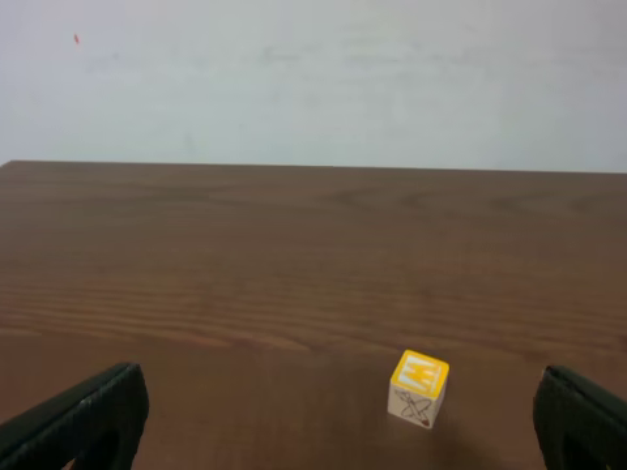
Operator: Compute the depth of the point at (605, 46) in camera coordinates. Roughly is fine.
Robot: 20 in
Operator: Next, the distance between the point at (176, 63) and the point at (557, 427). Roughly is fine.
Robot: 25 in
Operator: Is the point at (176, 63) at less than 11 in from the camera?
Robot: no
